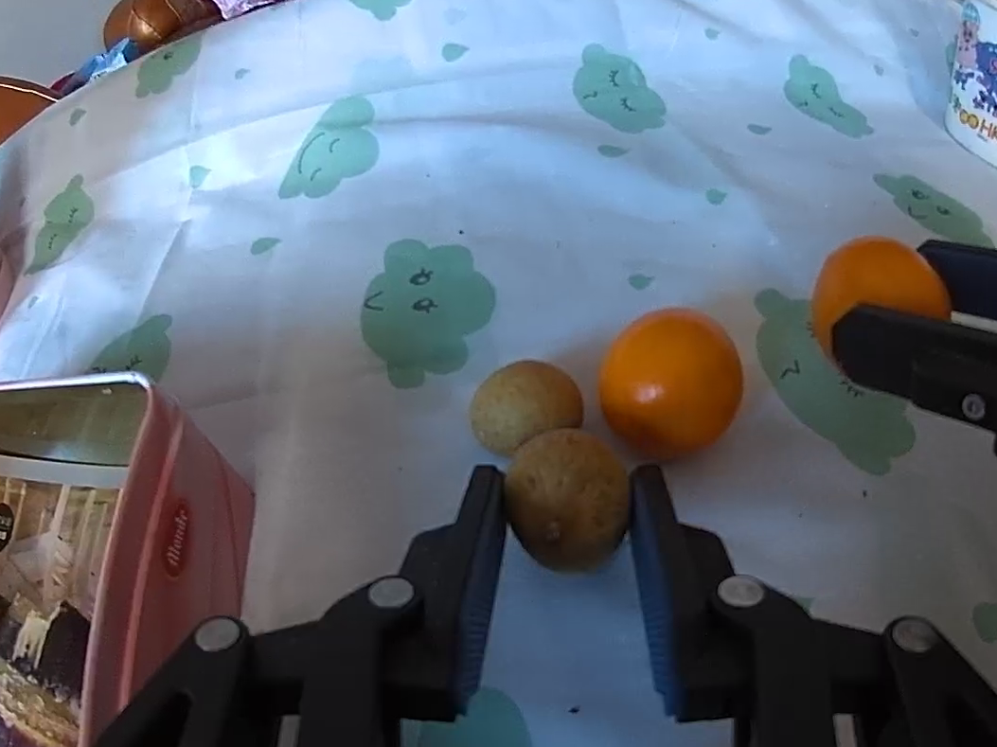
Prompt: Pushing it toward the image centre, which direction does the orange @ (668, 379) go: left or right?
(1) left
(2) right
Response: 1

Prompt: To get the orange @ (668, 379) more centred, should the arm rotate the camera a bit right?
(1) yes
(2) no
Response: 1

